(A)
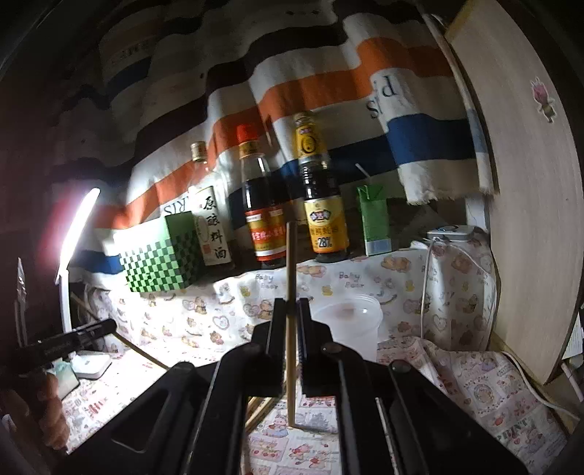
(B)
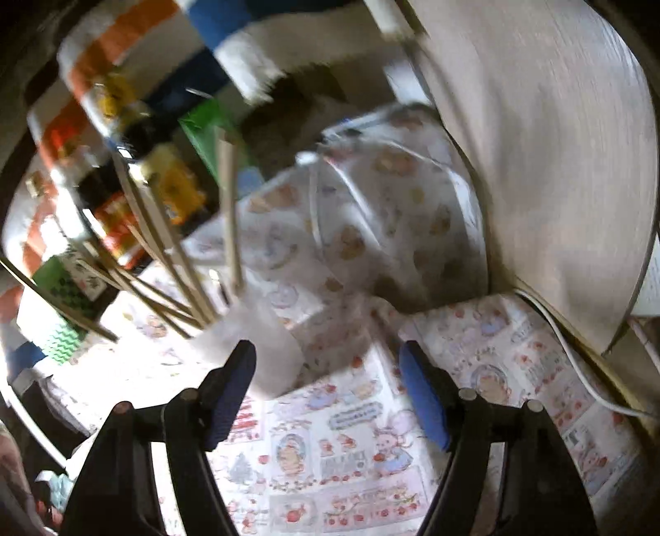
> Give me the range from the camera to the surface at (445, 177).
0.233 m
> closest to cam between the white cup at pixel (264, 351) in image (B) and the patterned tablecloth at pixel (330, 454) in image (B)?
the patterned tablecloth
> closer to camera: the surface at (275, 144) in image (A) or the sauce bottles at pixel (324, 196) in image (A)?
the sauce bottles at pixel (324, 196) in image (A)
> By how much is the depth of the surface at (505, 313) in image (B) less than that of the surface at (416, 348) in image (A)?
0.098 m
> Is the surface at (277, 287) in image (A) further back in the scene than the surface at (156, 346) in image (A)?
no
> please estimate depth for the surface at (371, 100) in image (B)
0.269 m
